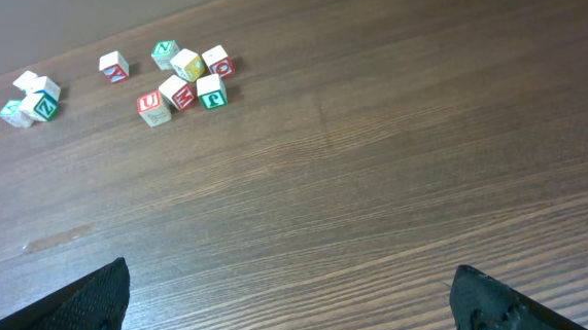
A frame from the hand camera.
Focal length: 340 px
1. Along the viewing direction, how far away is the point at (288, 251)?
About 32.1 centimeters.
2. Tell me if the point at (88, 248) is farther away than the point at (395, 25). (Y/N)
N.
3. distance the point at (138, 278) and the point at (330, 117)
About 26.8 centimeters.
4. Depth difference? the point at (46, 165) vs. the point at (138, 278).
About 10.8 centimeters.
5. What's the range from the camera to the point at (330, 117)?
About 39.2 centimeters.
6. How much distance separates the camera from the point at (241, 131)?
About 40.8 centimeters.
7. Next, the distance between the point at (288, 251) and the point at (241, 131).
About 16.3 centimeters.
